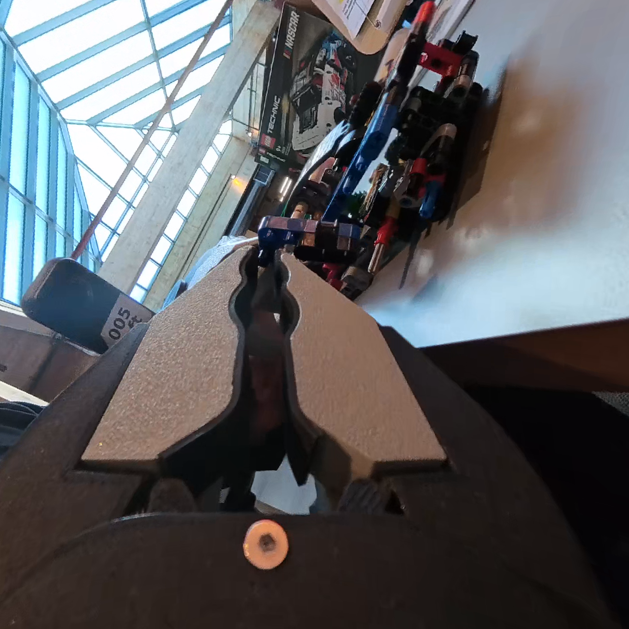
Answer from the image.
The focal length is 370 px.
The z-distance from the camera to the surface at 460,120 is 18.0cm.
The photo places the surface at 277,128 at a depth of 94.4cm.
The distance from the camera to the surface at 610,79 comes out to 10.3cm.
